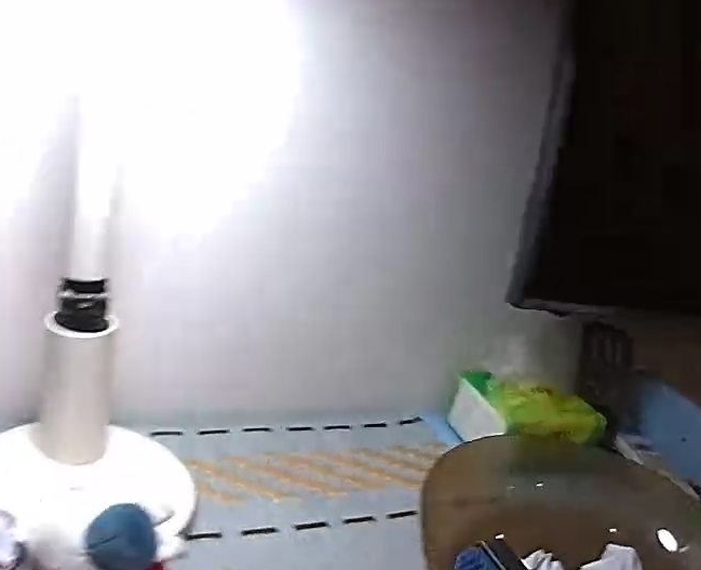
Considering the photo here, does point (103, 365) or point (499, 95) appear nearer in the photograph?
point (103, 365)

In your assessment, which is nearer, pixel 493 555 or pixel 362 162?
pixel 493 555

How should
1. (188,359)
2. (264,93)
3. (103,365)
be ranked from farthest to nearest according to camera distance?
(188,359) → (264,93) → (103,365)

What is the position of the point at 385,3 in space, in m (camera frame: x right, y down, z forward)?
(0.038, -0.222, 0.499)

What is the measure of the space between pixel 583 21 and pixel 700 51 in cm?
17.1

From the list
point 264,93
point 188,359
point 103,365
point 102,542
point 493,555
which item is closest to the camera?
point 493,555

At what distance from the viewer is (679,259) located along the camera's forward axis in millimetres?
619

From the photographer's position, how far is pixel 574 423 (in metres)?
0.609

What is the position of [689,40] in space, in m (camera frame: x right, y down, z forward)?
(0.327, -0.225, 0.532)

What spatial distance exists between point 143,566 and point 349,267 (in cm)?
32.3

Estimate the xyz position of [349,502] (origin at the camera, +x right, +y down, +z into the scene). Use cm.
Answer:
(0.3, 16.3, 48.9)

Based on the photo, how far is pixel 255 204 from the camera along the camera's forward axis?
1.655 feet

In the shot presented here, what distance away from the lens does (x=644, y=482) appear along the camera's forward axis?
0.491 m

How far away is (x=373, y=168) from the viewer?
543 mm

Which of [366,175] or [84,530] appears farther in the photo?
[366,175]

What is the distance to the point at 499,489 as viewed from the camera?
0.490m

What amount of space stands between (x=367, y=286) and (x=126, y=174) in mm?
230

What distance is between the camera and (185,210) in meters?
0.478

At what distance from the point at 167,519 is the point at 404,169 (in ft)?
1.108

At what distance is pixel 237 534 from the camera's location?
1.374 feet

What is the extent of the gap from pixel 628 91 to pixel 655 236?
5.67 inches

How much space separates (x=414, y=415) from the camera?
0.655 metres

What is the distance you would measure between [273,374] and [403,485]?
0.145 meters
